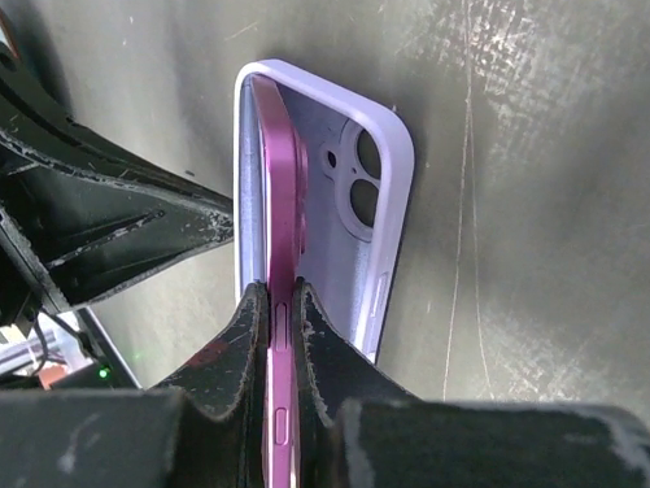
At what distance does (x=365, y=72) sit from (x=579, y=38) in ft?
0.19

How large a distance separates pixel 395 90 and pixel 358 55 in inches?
0.63

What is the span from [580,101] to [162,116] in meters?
0.20

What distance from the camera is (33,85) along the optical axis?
0.627 feet

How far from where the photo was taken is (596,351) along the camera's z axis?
0.12 m

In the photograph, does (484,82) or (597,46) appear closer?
(597,46)

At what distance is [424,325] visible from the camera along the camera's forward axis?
16.5cm

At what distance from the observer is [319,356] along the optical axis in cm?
9.2

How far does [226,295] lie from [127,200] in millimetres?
90

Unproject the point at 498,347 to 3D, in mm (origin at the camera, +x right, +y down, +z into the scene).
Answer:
(48, 29, 145)

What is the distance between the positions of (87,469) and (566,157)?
0.360 ft

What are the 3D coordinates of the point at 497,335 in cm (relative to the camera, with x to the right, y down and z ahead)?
(4.8, 2.5, 14.4)

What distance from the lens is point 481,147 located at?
12.6cm

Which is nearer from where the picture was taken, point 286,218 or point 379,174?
point 286,218

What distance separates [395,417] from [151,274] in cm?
19.5

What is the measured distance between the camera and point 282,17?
0.16 metres

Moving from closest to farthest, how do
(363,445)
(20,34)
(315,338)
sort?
1. (363,445)
2. (315,338)
3. (20,34)

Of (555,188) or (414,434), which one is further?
(555,188)

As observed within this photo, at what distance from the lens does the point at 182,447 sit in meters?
0.04

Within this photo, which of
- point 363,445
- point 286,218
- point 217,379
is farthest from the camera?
point 286,218

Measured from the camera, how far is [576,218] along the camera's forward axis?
11.5 centimetres

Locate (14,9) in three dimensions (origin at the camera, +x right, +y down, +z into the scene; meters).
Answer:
(-0.253, -0.191, 0.390)

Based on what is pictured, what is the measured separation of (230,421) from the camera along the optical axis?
0.04 m
